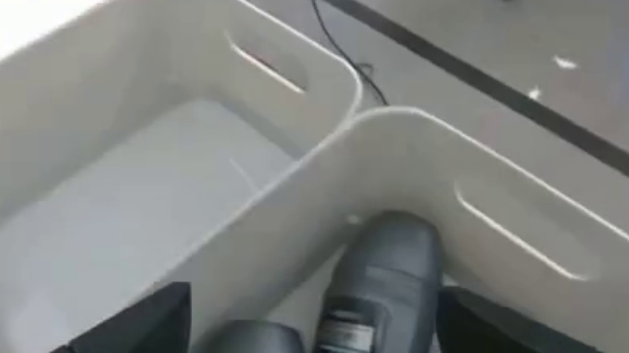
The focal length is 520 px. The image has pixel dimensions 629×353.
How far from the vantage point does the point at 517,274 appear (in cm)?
20.2

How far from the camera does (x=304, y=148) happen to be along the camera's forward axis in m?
0.267

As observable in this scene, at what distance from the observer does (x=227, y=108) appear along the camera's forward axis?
0.291 m

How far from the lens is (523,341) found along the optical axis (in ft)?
0.255

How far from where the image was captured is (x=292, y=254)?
0.204 meters

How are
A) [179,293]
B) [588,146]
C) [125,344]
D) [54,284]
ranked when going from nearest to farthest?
[125,344], [179,293], [54,284], [588,146]

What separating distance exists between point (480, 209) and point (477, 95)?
145.0 centimetres

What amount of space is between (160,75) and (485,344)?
23.5cm

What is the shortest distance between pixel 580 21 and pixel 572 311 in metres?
1.830

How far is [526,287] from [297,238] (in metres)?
0.092

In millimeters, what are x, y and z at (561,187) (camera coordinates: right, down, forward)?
(636, 31, 1369)

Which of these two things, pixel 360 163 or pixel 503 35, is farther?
pixel 503 35

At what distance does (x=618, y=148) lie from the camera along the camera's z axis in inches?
56.95

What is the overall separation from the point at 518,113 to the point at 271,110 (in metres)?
1.400

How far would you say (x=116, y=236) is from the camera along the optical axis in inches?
9.94

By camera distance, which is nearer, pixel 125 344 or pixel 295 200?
pixel 125 344

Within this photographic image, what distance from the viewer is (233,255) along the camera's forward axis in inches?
6.77

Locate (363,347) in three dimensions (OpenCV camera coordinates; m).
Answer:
(0.017, 0.061, 0.182)

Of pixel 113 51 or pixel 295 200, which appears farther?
pixel 113 51

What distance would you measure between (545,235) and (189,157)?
179mm

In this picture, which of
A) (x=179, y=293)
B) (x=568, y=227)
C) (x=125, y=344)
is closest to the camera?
(x=125, y=344)

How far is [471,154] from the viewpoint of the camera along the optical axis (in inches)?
7.31

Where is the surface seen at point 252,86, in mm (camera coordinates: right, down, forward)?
(-32, -45, 260)
